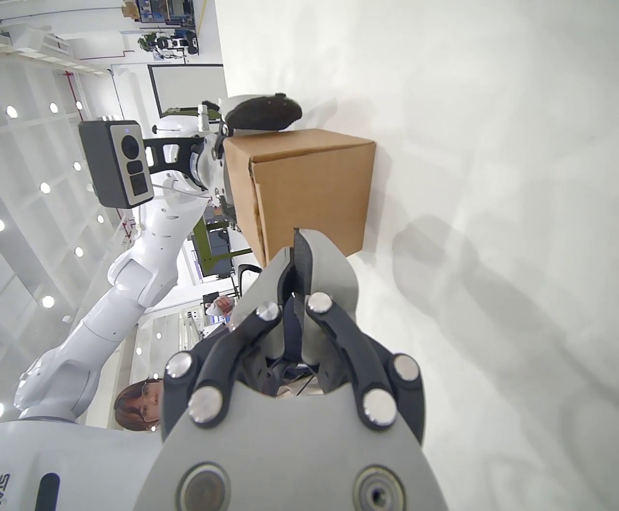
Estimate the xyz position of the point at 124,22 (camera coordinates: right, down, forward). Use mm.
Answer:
(-3370, -4222, 4012)

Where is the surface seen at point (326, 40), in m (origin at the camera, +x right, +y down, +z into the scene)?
(0.019, -0.139, 0.152)

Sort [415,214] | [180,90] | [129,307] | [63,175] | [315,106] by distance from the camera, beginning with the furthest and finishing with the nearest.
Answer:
[63,175] → [180,90] → [129,307] → [315,106] → [415,214]

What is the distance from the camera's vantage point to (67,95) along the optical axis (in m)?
5.175

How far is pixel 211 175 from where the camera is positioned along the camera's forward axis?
24.1 cm

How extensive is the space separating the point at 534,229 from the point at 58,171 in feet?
23.558

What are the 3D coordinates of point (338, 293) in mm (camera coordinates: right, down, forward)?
(15, 20, 91)

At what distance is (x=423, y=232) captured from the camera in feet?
0.388

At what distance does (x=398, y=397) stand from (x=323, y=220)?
106mm

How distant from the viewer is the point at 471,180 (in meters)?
0.089

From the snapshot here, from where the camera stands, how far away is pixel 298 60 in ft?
0.635

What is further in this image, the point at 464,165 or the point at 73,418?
the point at 73,418

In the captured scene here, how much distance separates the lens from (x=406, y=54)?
0.101 metres

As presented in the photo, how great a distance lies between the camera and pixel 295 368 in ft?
2.573

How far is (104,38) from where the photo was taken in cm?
446.4

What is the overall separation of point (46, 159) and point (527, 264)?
7.041 m

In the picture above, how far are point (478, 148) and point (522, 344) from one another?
0.261 ft

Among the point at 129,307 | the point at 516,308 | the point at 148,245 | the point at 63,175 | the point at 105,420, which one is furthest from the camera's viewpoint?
the point at 63,175

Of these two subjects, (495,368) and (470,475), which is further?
(470,475)

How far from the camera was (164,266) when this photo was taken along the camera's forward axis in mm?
428

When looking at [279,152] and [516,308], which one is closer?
[516,308]

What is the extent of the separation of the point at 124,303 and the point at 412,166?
0.530 metres

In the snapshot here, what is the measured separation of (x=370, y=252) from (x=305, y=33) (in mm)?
176
